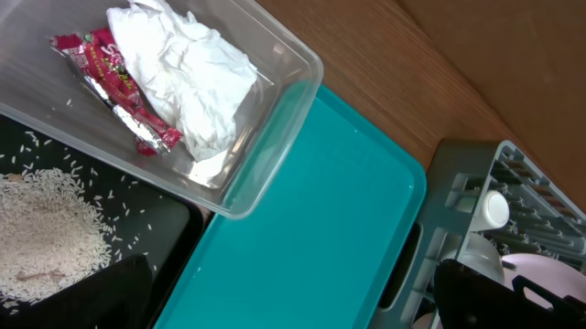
In the end effector's frame, the red snack wrapper's up/down displacement from the approach line is 5 centimeters up.
To bring the tool in line with the red snack wrapper, nudge it left.
Ignoring sideways offset, the red snack wrapper is ahead of the fingertips along the gripper's pointing direction by 22 centimeters.
